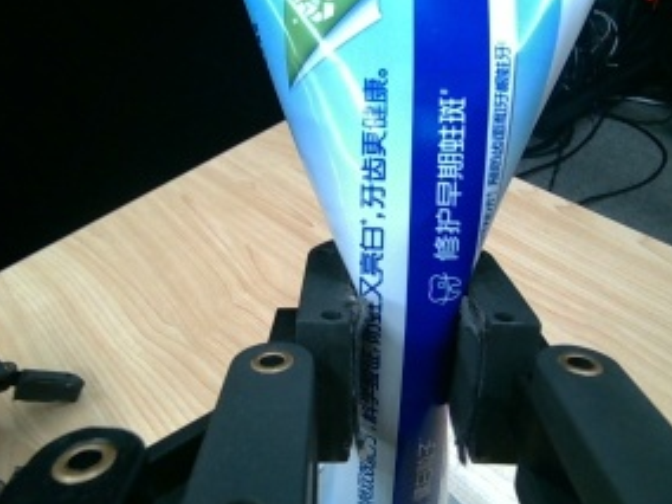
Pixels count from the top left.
[request] The spot at pixel (43, 221) closer than the tube near (438, 159)?
[1] Yes
[2] No
[reply] 2
[request] What's the distance from my viewpoint to the spot at pixel (621, 330)?
[1] 35.4 cm
[2] 18.6 cm
[reply] 1
[request] Order the spot at pixel (377, 154) and the spot at pixel (195, 181) by distance to the camera: which is closest?
[1] the spot at pixel (377, 154)
[2] the spot at pixel (195, 181)
[reply] 1
[request] What's the 3D distance the spot at pixel (294, 263) to the tube near (438, 159)?
[1] 8.3 cm
[2] 17.6 cm
[3] 37.6 cm
[reply] 3
